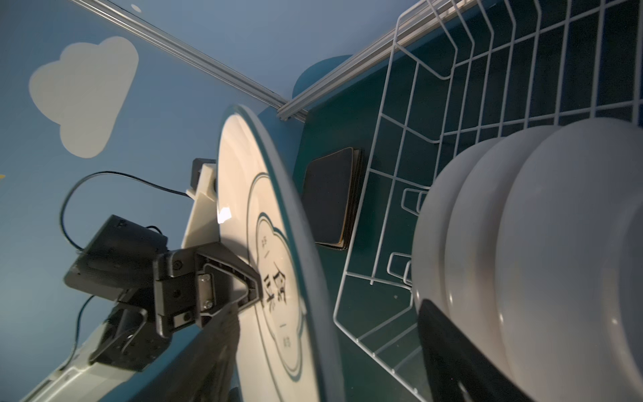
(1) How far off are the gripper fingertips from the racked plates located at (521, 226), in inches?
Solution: approximately 4.6 in
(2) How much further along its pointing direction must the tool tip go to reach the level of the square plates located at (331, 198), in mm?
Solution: approximately 389 mm
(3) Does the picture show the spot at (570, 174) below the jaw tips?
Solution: no
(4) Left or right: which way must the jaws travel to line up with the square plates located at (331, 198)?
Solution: right
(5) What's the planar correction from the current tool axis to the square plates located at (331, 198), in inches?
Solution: right: 0.9 in, down: 6.9 in
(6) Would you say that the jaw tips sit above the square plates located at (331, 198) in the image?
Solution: no
